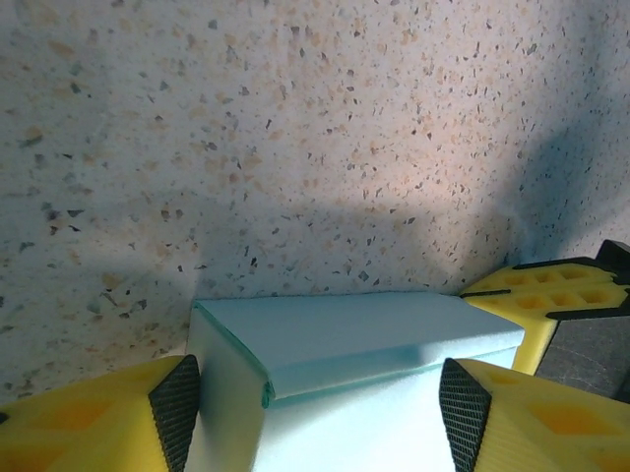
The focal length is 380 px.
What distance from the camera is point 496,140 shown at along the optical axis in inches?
6.36

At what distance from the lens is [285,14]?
9.5 cm

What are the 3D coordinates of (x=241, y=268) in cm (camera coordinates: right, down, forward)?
(-2.0, 0.9, 10.7)

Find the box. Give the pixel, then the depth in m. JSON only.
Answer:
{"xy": [364, 329], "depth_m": 0.102}

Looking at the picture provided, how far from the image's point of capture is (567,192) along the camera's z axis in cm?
21.6

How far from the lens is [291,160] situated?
0.351 feet

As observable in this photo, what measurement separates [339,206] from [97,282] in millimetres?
70

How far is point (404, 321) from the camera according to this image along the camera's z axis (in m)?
0.116

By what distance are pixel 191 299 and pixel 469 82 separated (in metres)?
0.123

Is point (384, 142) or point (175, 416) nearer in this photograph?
point (175, 416)

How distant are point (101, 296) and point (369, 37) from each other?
0.100 m

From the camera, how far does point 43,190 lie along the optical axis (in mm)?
76

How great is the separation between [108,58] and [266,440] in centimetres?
8.2

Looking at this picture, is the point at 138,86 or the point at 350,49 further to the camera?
the point at 350,49

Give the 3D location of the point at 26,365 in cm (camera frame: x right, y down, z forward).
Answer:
(-6.3, 2.8, 8.2)

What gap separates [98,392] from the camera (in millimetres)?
70

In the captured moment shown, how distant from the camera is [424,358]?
0.326 ft

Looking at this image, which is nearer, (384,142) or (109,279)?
(109,279)
